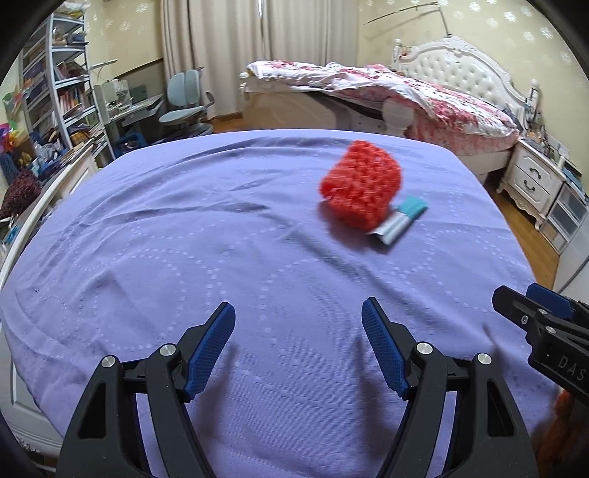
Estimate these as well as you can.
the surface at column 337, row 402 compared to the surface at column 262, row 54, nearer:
The surface at column 337, row 402
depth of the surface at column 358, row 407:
0.096 m
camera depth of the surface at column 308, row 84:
0.771 m
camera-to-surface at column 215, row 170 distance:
0.273 m
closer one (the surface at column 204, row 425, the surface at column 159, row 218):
The surface at column 204, row 425
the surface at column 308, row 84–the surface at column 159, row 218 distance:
0.886 m
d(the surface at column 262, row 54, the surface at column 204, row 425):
2.988 m
